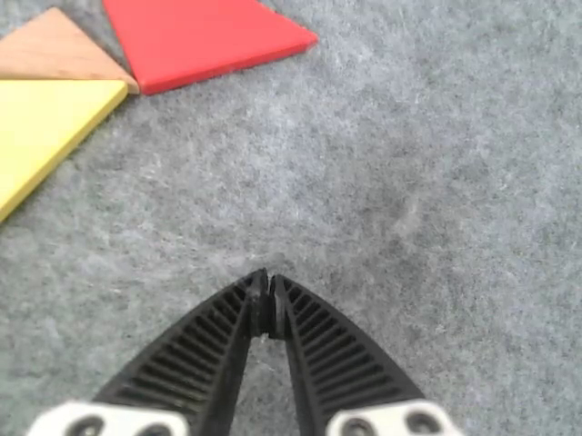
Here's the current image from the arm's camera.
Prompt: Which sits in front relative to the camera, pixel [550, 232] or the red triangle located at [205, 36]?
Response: The red triangle located at [205, 36]

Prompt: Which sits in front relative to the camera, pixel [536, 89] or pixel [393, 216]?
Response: Pixel [393, 216]

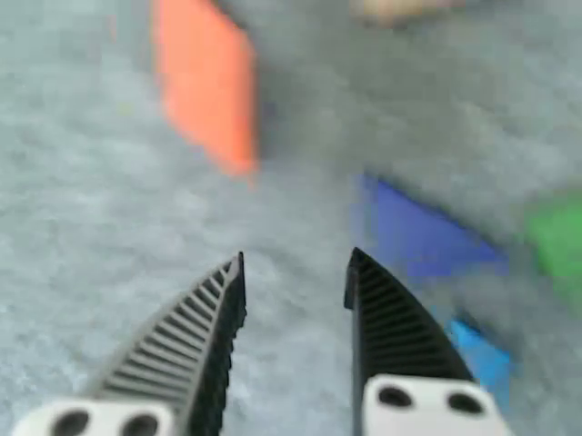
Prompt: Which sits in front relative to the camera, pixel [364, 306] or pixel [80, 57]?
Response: Pixel [364, 306]

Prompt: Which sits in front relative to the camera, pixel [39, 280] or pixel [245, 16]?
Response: Pixel [245, 16]

